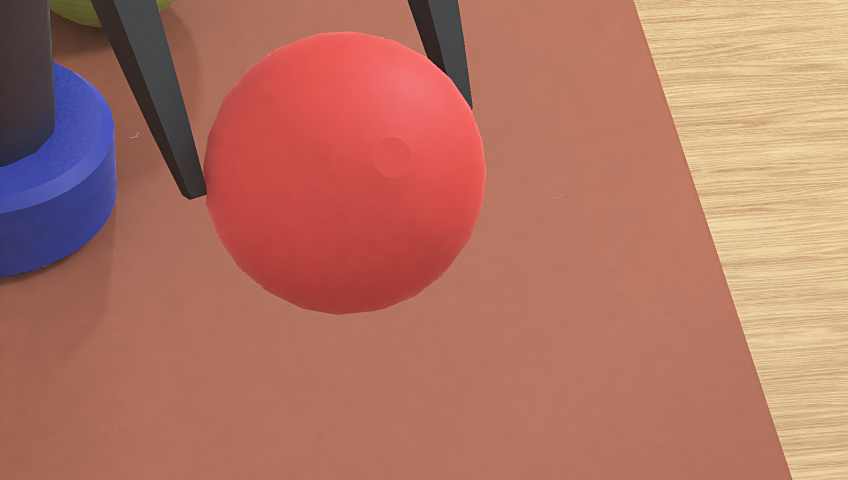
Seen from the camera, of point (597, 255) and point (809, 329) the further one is point (809, 329).
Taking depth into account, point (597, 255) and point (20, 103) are 8.1 in apart.
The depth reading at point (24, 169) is 43.4 in.
